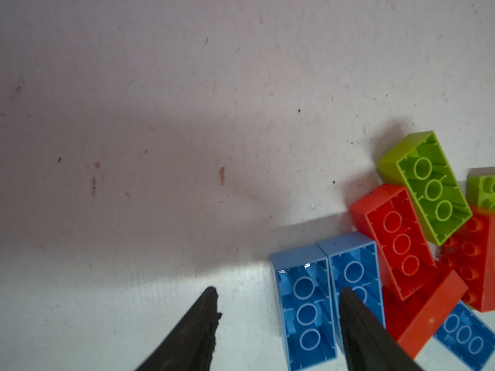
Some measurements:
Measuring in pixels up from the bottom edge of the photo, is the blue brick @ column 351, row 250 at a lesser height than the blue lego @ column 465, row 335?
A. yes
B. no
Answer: B. no
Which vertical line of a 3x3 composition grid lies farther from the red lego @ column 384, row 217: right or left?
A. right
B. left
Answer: B. left
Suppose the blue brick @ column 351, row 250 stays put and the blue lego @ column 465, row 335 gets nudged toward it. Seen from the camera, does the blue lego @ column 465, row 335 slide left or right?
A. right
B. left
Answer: B. left
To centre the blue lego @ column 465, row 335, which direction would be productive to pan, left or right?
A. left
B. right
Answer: B. right
